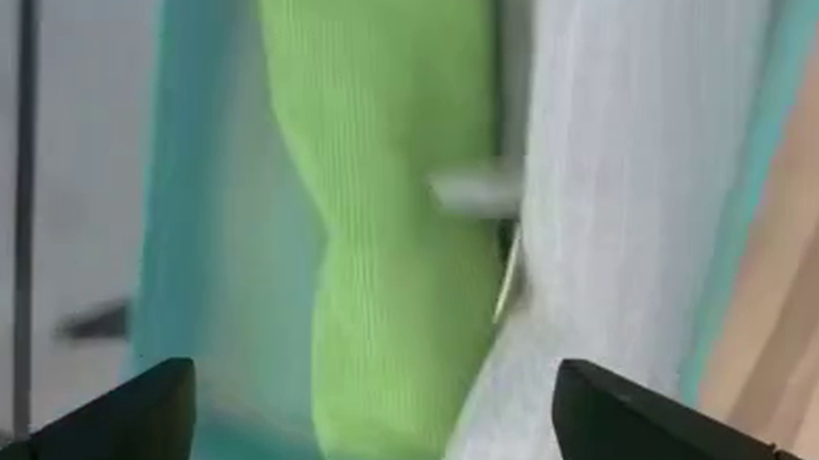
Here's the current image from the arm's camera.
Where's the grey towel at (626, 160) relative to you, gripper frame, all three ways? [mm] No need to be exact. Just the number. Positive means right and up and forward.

[63, 25, 64]

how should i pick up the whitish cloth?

pinch a loose fold of it and lift slowly so it doesn't drag anything else along.

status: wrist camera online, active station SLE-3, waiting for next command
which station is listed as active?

the active station is SLE-3.

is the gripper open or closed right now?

it's open

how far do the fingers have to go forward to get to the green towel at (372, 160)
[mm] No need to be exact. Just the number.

121

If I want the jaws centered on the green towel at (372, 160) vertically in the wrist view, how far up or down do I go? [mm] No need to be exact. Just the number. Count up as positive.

14

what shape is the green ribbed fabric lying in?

it's a long strip that narrows a bit partway along.

